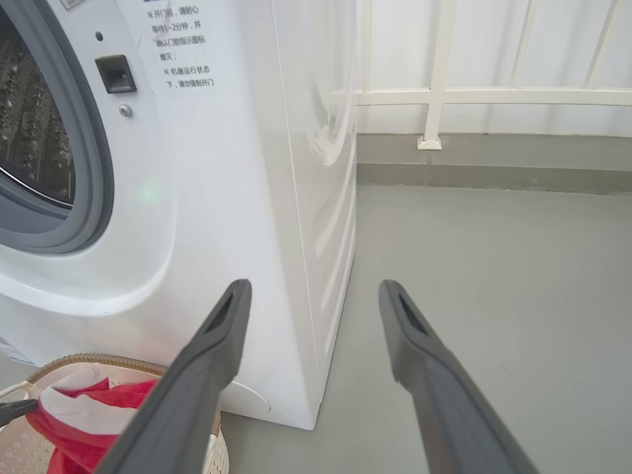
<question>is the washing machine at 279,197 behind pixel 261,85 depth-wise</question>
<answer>Yes</answer>
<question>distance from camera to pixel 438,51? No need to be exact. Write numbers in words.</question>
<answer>Thirty-nine inches</answer>
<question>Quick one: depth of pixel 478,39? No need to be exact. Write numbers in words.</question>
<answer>Thirty-nine inches</answer>
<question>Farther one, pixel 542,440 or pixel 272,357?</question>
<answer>Pixel 542,440</answer>
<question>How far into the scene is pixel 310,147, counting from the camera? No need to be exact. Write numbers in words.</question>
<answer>Thirteen inches</answer>
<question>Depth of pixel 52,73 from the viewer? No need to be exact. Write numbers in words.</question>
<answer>Nine inches</answer>
